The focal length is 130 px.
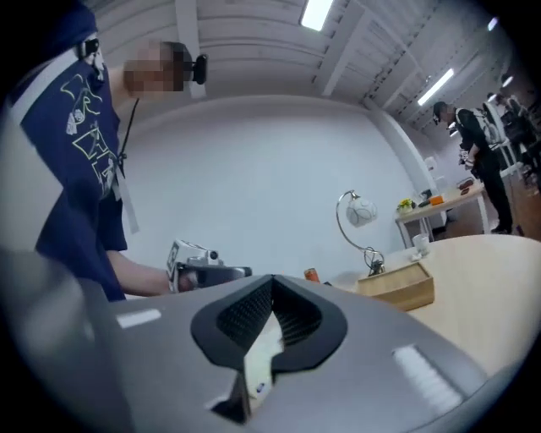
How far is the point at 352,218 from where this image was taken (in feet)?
1.601

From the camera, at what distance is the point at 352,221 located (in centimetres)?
48.7

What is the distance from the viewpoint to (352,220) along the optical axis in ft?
1.605
